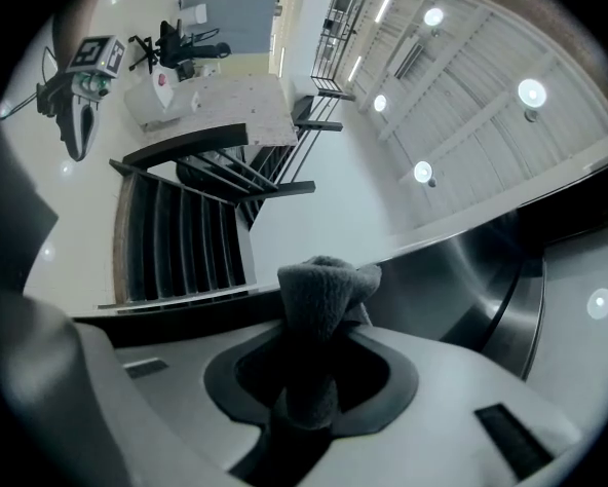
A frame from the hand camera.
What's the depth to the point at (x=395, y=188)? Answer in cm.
approximately 381.4 centimeters
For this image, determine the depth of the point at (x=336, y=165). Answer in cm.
approximately 355.3 centimeters
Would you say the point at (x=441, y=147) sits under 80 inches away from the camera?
no
